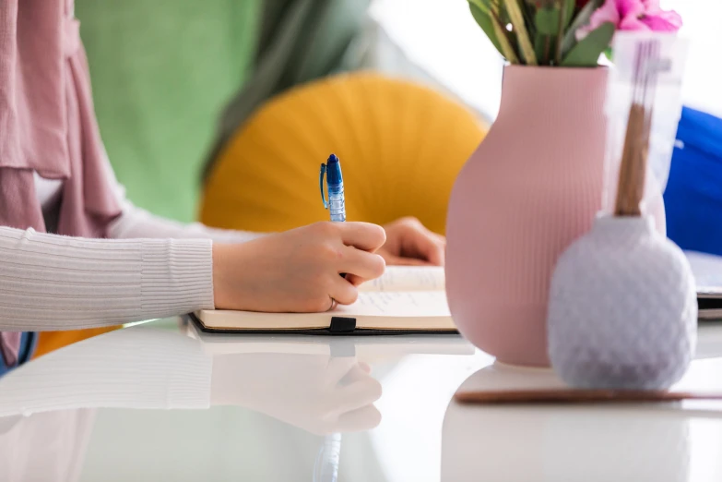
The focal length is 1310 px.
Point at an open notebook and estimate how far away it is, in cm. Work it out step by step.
Location: (330, 344)
Opposite edges: (183, 331), (474, 350)
Span in the image = sqrt((474 - 183)**2 + (350 - 331)**2) = 292 px
Real span ~ 23.7 cm
Depth = focal length * real span / span in the image = 1310 * 23.7 / 292 = 106.3 cm
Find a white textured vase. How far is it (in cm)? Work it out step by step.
Location: (621, 308)
Opposite edges: (616, 388), (629, 218)
Span in the image = sqrt((629 - 616)**2 + (388 - 218)**2) = 170 px
Real span ~ 10.9 cm
Depth = focal length * real span / span in the image = 1310 * 10.9 / 170 = 84.0 cm
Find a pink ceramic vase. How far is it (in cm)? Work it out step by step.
Location: (526, 207)
Opposite edges: (485, 351), (568, 68)
Span in the image = sqrt((568 - 485)**2 + (351 - 68)**2) = 295 px
Real span ~ 20.6 cm
Depth = focal length * real span / span in the image = 1310 * 20.6 / 295 = 91.5 cm
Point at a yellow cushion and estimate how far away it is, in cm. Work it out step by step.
Location: (366, 142)
Opposite edges: (208, 181), (482, 128)
Span in the image = sqrt((482 - 208)**2 + (181 - 128)**2) = 279 px
Real span ~ 45.7 cm
Depth = focal length * real span / span in the image = 1310 * 45.7 / 279 = 214.6 cm
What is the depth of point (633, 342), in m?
0.836
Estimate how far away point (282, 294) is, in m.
1.133
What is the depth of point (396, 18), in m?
2.653
